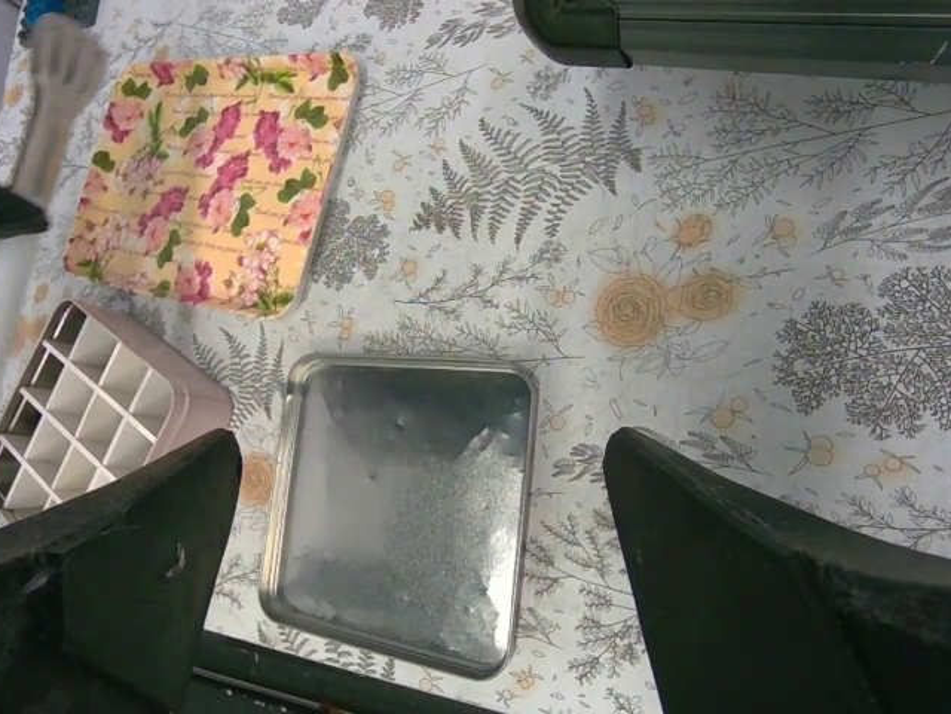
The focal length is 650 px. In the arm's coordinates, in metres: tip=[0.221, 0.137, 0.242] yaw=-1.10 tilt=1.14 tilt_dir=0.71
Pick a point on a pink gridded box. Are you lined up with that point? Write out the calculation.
Pink gridded box: at (115, 400)
Going straight down, the gripper lands at: (628, 476)
Offset right in the picture ≈ -0.362 m
Offset up in the picture ≈ 0.062 m
Picture right, in the arm's axes = (cos(yaw), sin(yaw)) = (cos(-1.10), sin(-1.10)) = (0.454, -0.891)
Picture up, in the arm's axes = (-sin(yaw), cos(yaw)) = (0.891, 0.454)
Move = offset right × picture right + offset up × picture up = -0.362 × (0.454, -0.891) + 0.062 × (0.891, 0.454) = (-0.109, 0.351) m
New position = tip + move = (0.221, 0.137) + (-0.109, 0.351) = (0.112, 0.488) m
Distance to move = √((-0.109)² + 0.351²) = 0.368 m
Lined up (within 0.02 m)? 0.368 ≥ 0.02, so no
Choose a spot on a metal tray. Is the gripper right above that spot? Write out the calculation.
Metal tray: at (394, 546)
Going straight down, the gripper lands at: (628, 476)
Offset right in the picture ≈ -0.150 m
Offset up in the picture ≈ -0.041 m
Picture right, in the arm's axes = (cos(yaw), sin(yaw)) = (cos(-1.10), sin(-1.10)) = (0.454, -0.891)
Picture up, in the arm's axes = (-sin(yaw), cos(yaw)) = (0.891, 0.454)
Move = offset right × picture right + offset up × picture up = -0.150 × (0.454, -0.891) + (-0.041) × (0.891, 0.454) = (-0.105, 0.115) m
New position = tip + move = (0.221, 0.137) + (-0.105, 0.115) = (0.116, 0.252) m
Distance to move = √((-0.105)² + 0.115²) = 0.156 m
Lined up (within 0.02 m)? 0.156 ≥ 0.02, so no
